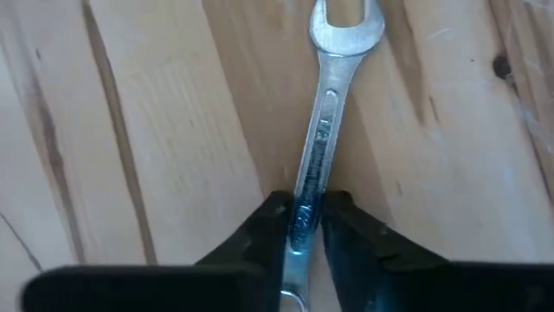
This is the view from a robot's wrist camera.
If I'm looking through this camera, how far away is the wrench located at x=325, y=113? (Unit: centimeters) Answer in JSON.
Answer:
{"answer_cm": 8.7}
what is distance of the surface at x=177, y=162 to the camera
(Unit: centimeters) Answer in JSON.
Answer:
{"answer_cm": 8.8}
How far away does the surface at x=46, y=226 sit from the point where this was shot? (Unit: centimeters) Answer in JSON.
Answer:
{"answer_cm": 9.4}
How far into the scene is the surface at x=471, y=237, counting from the camera? (Unit: centimeters) Answer in JSON.
Answer:
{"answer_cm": 8.4}
Could you estimate how far the surface at x=191, y=173 is from the camera? (Unit: centimeters) Answer in JSON.
Answer:
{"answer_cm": 8.9}
